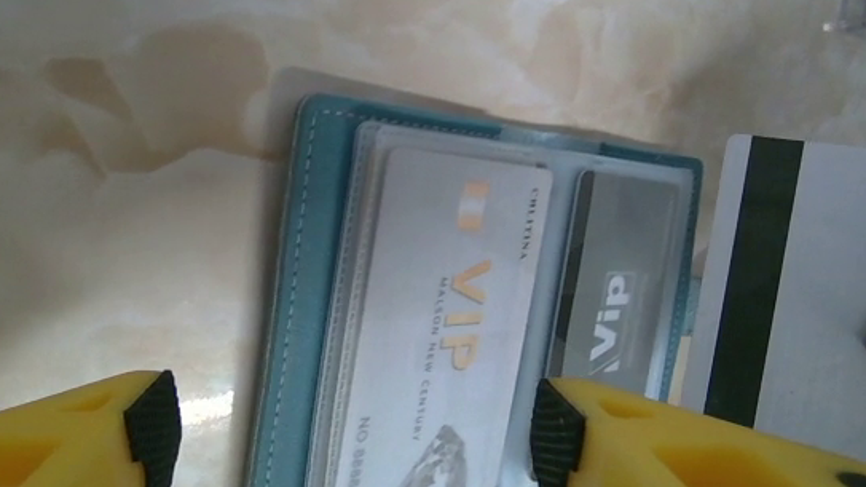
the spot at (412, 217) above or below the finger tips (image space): above
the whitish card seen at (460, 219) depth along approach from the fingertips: 0.053 meters
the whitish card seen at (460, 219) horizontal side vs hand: right
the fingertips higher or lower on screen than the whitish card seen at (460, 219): lower
